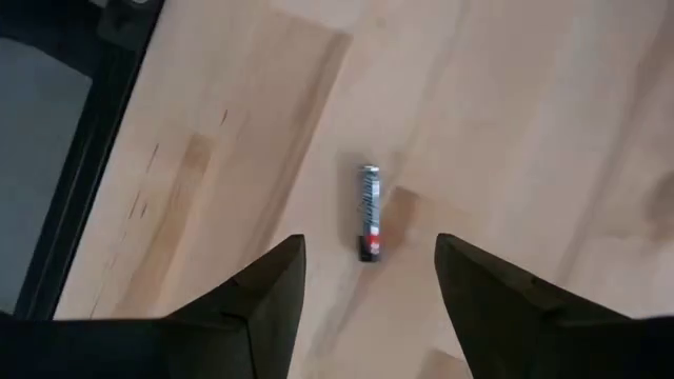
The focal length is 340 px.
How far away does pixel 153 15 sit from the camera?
0.169 meters

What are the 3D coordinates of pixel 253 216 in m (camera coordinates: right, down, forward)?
(-0.044, 0.012, 0.168)

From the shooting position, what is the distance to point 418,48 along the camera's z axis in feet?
0.513

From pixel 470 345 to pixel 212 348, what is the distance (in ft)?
0.210

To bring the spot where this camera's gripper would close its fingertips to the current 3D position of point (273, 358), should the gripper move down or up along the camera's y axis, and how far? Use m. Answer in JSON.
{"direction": "down", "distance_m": 0.017}

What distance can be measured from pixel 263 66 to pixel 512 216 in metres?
0.136

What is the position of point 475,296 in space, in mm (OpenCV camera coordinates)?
(31, 25, 80)

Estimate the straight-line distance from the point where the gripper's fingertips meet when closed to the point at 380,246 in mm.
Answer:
53

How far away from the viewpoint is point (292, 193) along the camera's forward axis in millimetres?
165

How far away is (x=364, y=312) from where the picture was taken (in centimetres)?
16.3

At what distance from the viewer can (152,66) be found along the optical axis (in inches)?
6.75

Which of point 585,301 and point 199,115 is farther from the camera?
point 199,115

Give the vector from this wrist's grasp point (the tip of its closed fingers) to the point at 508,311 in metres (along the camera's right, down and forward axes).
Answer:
(0.022, 0.005, -0.042)

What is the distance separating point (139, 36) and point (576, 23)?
0.206 m

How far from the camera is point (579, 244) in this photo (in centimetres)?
15.1

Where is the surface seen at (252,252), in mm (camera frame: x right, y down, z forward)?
(-44, 30, 168)

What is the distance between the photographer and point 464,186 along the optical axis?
6.13 inches

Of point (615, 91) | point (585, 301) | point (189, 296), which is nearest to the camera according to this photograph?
point (585, 301)

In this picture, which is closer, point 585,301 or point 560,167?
point 585,301

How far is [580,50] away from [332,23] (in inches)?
4.39

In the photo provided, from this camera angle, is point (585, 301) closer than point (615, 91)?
Yes

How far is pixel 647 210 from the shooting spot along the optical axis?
147mm

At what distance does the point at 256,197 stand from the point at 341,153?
1.85 inches

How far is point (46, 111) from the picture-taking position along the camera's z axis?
7.04 inches

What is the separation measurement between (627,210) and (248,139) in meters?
0.175

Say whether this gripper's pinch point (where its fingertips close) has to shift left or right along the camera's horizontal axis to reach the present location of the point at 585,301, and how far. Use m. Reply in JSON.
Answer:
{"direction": "right", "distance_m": 0.035}

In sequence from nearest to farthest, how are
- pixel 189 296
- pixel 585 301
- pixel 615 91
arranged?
pixel 585 301
pixel 615 91
pixel 189 296
